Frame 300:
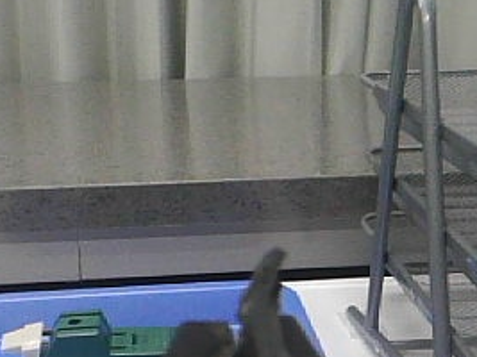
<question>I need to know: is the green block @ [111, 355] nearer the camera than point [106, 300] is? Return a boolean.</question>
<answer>true</answer>
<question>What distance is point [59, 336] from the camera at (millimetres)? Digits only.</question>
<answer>542</answer>
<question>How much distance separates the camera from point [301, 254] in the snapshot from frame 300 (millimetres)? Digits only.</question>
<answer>743</answer>
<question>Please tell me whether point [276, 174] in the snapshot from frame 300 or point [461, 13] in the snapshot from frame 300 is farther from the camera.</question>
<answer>point [461, 13] in the snapshot from frame 300</answer>
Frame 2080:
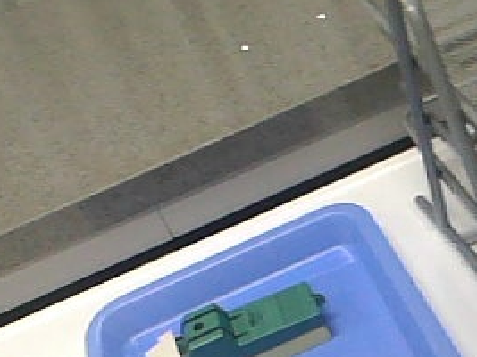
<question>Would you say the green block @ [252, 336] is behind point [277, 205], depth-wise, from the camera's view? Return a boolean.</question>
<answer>false</answer>
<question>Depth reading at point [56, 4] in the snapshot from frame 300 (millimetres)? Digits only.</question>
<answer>1168</answer>
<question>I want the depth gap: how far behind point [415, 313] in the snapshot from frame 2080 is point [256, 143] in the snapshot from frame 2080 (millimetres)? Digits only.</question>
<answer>164</answer>
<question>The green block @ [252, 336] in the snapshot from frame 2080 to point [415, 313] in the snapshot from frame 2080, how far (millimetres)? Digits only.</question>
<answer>116</answer>
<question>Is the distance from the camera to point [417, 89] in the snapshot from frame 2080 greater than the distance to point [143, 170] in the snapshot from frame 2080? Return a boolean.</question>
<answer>false</answer>
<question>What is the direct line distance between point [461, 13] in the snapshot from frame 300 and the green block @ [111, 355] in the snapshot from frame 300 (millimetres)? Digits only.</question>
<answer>901</answer>
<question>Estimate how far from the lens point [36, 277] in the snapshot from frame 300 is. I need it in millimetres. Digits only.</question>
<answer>728</answer>
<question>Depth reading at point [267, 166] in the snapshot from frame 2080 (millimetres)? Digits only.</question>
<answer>779</answer>
